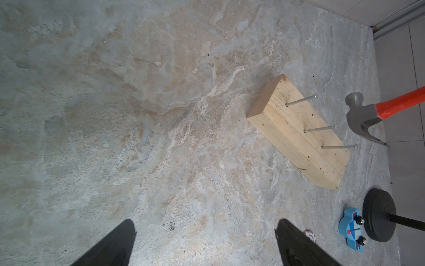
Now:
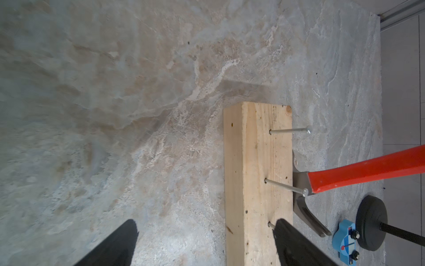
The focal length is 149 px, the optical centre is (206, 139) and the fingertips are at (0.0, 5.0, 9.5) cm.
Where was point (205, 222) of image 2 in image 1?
[222, 192]
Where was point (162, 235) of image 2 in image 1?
[189, 197]
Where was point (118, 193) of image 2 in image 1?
[158, 161]
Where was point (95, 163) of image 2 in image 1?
[144, 137]
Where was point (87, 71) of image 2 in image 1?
[141, 75]
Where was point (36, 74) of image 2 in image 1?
[111, 76]
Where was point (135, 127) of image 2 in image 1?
[171, 114]
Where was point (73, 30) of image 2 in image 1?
[133, 49]
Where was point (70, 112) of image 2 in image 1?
[130, 102]
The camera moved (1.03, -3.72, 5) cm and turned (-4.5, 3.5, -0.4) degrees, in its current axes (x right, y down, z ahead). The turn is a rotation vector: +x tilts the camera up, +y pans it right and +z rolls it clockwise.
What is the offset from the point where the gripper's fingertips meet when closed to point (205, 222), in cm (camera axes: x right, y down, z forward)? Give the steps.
Same point in image 1: (222, 192)
Lens distortion: small
With the camera's turn undone = (222, 192) rotated by (4.5, -3.5, 0.4) degrees = (212, 179)
Disparity in y = 179 − 222 = -43 px
Pixels from centre = 179 − 139 = 40 px
Depth = (focal length × move down − pixels from centre × move ahead) ÷ disparity = (149 × (-3.72) − 40 × 5) ÷ (-43) = (-554.28 − 200) ÷ (-43) = -754.28 ÷ (-43) = 17.5 cm
Right of the camera ≈ -0.1 cm
Down from the camera ≈ 9.1 cm
Offset = (right, down, depth) − fingertips = (-0.1, 9.1, 17.5) − (0.0, 5.0, 9.5) = (-0.1, 4.1, 8.0) cm
Between the fingers? no
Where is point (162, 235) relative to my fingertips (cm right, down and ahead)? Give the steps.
Same point in image 1: (189, 197)
Lens distortion: small
With the camera's turn undone = (189, 197) rotated by (4.5, -3.5, 0.4) degrees = (180, 184)
Disparity in y = 184 − 235 = -51 px
Pixels from centre = 184 − 139 = 45 px
Depth = (focal length × move down − pixels from centre × move ahead) ÷ disparity = (149 × (-3.72) − 45 × 5) ÷ (-51) = (-554.28 − 225) ÷ (-51) = -779.28 ÷ (-51) = 15.3 cm
Right of the camera ≈ -4.5 cm
Down from the camera ≈ 9.2 cm
Offset = (right, down, depth) − fingertips = (-4.5, 9.2, 15.3) − (0.0, 5.0, 9.5) = (-4.5, 4.2, 5.8) cm
Between the fingers? no
